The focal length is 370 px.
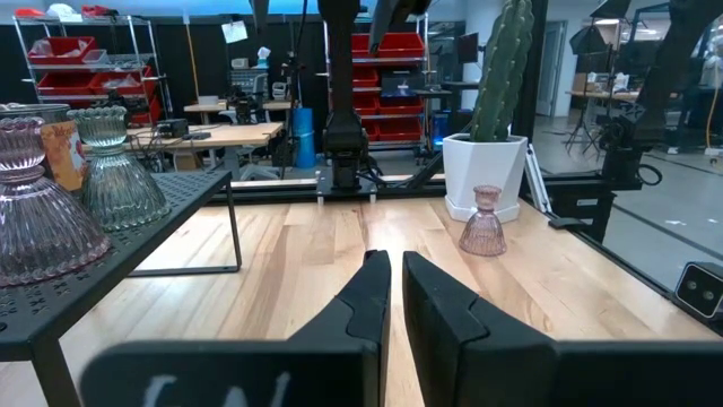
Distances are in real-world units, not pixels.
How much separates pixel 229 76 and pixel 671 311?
4435 mm

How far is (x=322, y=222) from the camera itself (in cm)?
65.9

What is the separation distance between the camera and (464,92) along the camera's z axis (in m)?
3.67

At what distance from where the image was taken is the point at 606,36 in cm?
362.7

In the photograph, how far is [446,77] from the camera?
4464 mm

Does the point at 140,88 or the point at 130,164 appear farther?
the point at 140,88

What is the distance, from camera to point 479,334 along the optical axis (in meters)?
0.06

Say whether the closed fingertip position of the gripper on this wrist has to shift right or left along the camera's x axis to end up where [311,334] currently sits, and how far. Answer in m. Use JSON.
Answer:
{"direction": "left", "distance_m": 0.019}

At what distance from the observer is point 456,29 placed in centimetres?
427.2

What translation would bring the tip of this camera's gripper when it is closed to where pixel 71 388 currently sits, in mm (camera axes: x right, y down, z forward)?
(-164, 76, 81)

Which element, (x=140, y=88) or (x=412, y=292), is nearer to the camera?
(x=412, y=292)

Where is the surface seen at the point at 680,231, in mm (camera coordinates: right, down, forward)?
(2000, 153, 2290)

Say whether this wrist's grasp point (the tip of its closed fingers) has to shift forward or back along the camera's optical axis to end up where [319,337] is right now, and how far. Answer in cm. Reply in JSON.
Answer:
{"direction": "back", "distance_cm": 5.0}

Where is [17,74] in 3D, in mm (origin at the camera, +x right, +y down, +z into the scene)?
(-3587, -1374, 3751)

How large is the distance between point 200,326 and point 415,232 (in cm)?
34.8

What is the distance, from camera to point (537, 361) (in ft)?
0.13

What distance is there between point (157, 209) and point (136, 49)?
4.14 meters

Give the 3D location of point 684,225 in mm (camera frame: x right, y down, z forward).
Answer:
(2085, 121, 2361)

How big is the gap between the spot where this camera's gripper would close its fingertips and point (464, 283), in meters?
0.37

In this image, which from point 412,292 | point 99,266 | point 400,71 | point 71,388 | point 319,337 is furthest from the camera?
point 400,71

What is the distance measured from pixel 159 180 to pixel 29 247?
0.743ft

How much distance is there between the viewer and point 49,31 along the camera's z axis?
353.7cm

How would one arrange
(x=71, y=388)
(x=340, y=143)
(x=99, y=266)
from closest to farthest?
(x=71, y=388) → (x=99, y=266) → (x=340, y=143)

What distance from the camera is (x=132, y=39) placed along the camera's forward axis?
3.51 metres

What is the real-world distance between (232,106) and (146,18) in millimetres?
1855

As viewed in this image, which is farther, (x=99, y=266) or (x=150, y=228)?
(x=150, y=228)

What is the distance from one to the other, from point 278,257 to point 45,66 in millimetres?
4502
